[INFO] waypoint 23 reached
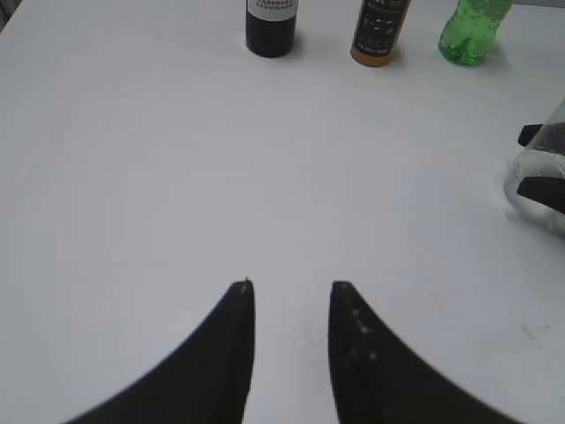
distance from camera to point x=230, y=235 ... 38.9 centimetres
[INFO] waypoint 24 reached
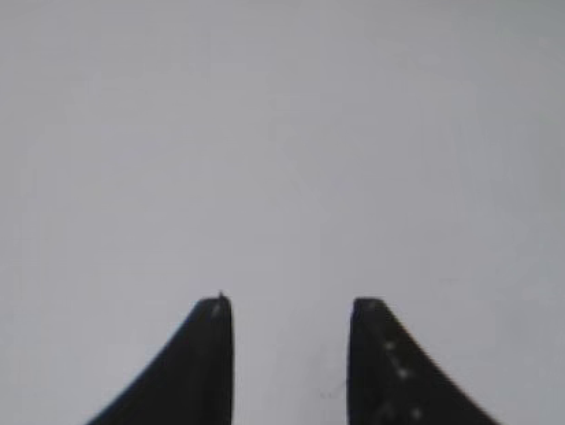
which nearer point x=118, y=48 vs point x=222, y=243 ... point x=222, y=243
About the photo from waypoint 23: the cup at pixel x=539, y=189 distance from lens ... 37.2 centimetres
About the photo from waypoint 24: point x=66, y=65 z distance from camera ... 45.6 centimetres
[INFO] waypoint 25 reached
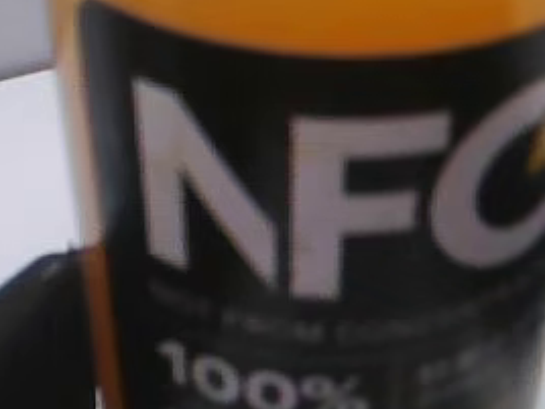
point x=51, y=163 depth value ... 23.6 centimetres
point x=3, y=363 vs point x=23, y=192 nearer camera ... point x=3, y=363
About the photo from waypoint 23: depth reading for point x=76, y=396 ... 30.7 centimetres
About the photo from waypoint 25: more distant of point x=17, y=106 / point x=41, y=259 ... point x=17, y=106
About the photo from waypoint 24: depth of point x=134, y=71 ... 45.5 centimetres
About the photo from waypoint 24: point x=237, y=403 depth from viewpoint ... 33.7 centimetres
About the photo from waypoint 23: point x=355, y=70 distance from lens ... 53.7 centimetres
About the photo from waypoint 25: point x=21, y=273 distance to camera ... 11.7 centimetres
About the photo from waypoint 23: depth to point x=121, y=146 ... 44.8 centimetres
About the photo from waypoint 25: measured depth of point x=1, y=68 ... 26.3 centimetres
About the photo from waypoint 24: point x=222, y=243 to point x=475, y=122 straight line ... 18.8 centimetres
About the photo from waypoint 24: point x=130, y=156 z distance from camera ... 41.6 centimetres
